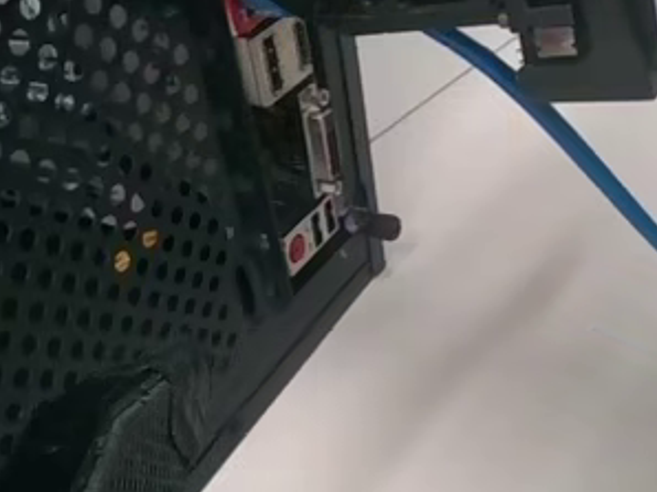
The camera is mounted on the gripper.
Next: point x=16, y=102 or point x=60, y=440, which is closer to the camera? Point x=60, y=440
Next: point x=250, y=362 or point x=137, y=7, which is closer to the camera? Point x=137, y=7
Next: point x=272, y=396 or point x=12, y=91, which is closer to the camera? Point x=12, y=91
Estimate the distance between the camera and point x=188, y=234. 23.8 cm
How far from point x=12, y=91 is point x=188, y=234? 6.7 cm
